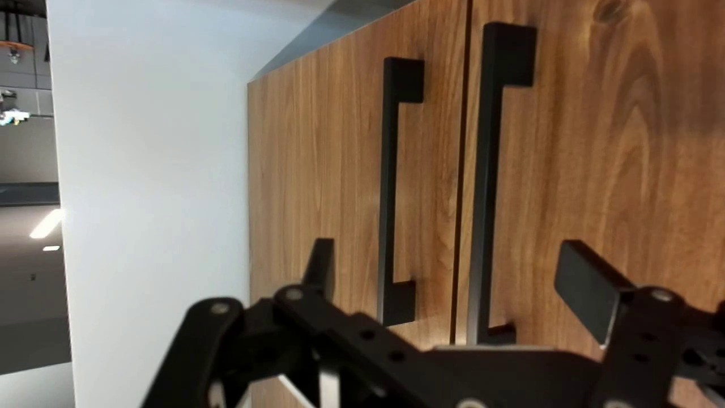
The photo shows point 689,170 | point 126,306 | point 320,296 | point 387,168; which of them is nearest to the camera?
point 320,296

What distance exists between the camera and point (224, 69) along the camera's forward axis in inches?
31.36

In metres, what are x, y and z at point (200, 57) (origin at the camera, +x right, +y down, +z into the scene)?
(-0.307, -0.276, 0.773)

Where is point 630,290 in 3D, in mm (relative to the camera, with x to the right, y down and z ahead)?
(78, 25, 123)

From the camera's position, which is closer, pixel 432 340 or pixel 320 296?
pixel 320 296

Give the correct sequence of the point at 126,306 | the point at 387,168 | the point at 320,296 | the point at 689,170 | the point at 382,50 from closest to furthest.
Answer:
the point at 320,296, the point at 689,170, the point at 387,168, the point at 382,50, the point at 126,306

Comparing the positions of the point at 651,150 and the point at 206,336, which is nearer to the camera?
the point at 206,336

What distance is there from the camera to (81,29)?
0.683m

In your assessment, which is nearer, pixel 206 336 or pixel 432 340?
pixel 206 336

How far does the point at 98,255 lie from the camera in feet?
2.435

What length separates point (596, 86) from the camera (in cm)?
22.1

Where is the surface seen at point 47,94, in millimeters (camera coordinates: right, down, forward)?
(-4280, -1492, 5605)

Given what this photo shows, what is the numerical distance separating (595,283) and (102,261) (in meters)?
0.824

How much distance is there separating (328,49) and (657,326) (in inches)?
18.40

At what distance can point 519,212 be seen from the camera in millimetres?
267

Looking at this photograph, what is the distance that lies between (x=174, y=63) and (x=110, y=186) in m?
0.249

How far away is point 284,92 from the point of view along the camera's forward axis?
63.4cm

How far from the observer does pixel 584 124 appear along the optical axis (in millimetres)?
227

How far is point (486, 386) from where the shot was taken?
0.274 feet

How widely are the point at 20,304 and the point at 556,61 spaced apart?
4040 mm

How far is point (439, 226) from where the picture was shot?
1.103ft

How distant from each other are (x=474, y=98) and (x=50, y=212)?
7.038 m

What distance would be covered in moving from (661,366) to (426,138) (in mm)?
277
